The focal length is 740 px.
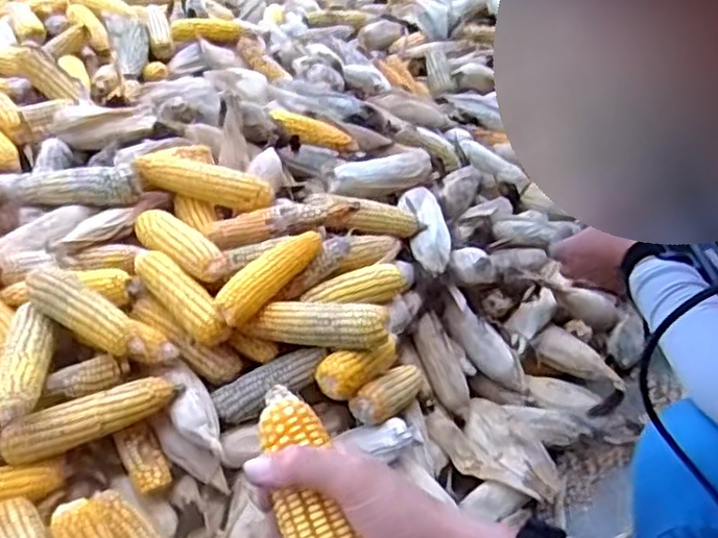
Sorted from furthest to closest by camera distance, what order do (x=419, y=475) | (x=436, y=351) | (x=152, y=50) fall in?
(x=152, y=50), (x=436, y=351), (x=419, y=475)

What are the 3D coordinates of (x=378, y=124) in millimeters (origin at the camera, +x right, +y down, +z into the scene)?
(34, -252, 1284)

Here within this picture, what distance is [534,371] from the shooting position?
1.11 meters

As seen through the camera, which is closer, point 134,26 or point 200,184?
point 200,184

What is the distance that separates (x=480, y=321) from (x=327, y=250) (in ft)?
0.91

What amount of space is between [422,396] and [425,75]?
2.985 feet

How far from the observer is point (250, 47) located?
1540 millimetres

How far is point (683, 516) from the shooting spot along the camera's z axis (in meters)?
0.56

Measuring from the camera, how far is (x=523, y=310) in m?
1.13

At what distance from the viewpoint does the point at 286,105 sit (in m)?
1.31

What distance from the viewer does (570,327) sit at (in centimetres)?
117.4

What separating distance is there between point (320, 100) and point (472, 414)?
617 millimetres

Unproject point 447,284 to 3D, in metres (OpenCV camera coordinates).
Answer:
(0.132, 0.023, 1.104)

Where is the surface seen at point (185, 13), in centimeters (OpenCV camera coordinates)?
(-38.2, -56.4, 161.9)

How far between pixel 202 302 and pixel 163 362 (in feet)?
0.28

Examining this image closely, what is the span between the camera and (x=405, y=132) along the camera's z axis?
127.6 centimetres

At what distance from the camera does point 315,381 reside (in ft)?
2.93

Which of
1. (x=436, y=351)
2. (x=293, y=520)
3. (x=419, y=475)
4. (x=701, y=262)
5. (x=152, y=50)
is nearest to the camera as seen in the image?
(x=293, y=520)

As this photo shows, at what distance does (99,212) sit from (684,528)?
0.80 m

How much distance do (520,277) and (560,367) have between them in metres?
0.15

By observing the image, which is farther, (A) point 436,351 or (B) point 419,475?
(A) point 436,351

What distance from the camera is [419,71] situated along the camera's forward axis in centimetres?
171.7

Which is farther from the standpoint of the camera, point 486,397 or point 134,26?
point 134,26
